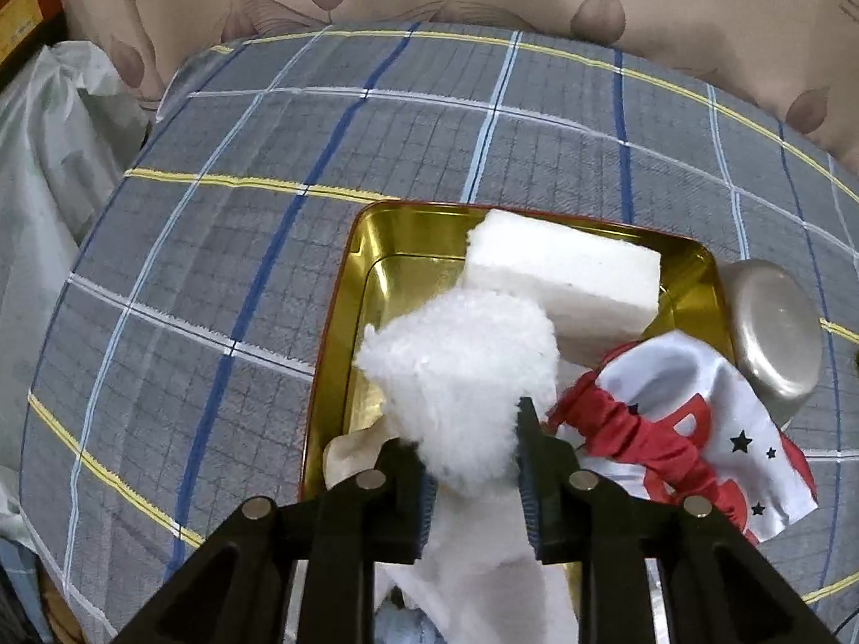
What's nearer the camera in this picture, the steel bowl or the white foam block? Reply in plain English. The white foam block is nearer the lens.
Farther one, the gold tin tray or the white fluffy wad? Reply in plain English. It would be the gold tin tray.
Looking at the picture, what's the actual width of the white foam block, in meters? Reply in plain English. Somewhere near 0.034 metres.
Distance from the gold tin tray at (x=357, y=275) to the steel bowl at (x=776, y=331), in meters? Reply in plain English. approx 0.219 metres
